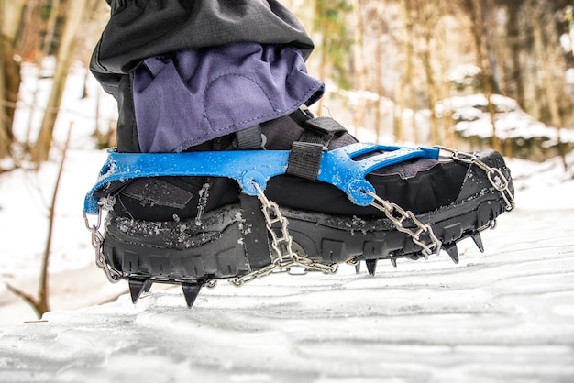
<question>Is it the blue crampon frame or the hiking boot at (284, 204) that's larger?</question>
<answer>the hiking boot</answer>
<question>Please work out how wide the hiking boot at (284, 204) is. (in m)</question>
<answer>0.110 m</answer>
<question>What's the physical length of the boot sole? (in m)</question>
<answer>0.286 m</answer>
